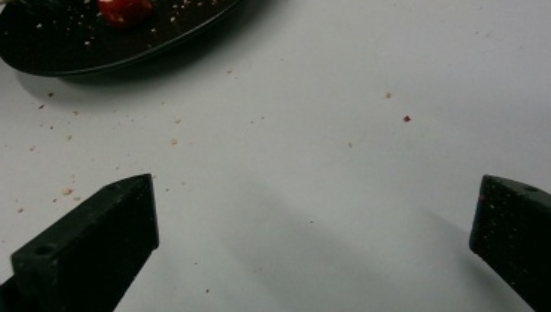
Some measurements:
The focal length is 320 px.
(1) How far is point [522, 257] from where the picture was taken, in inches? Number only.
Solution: 2.7
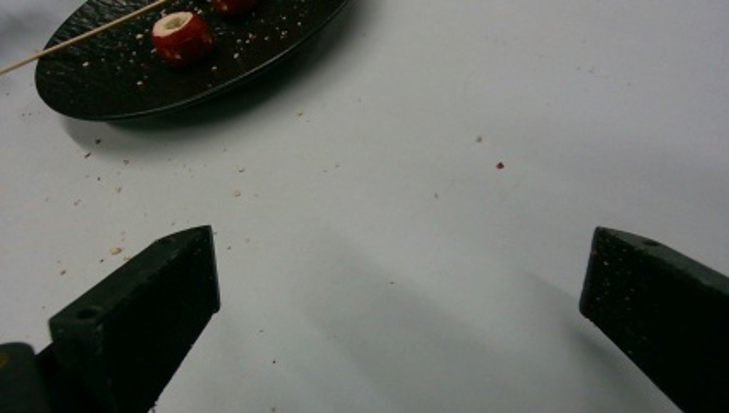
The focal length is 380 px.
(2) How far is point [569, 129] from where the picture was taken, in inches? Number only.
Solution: 5.5
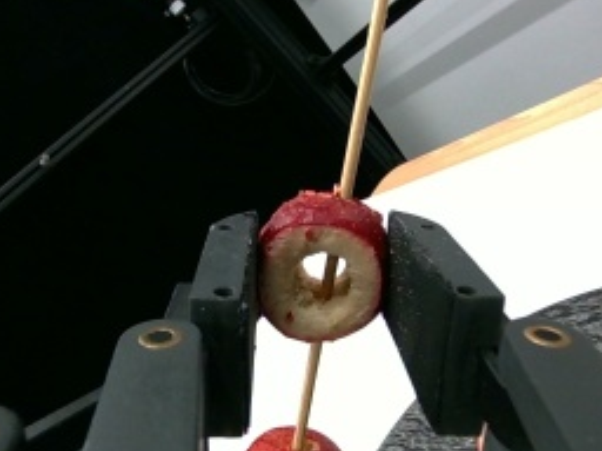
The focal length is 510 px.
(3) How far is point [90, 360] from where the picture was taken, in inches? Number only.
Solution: 45.7
